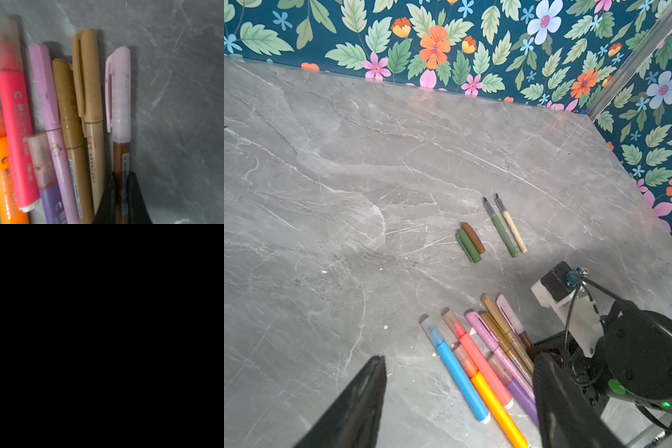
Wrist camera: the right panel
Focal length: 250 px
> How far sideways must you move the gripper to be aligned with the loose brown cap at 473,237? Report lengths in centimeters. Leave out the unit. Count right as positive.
2.4
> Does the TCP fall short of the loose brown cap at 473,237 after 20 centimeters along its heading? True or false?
true
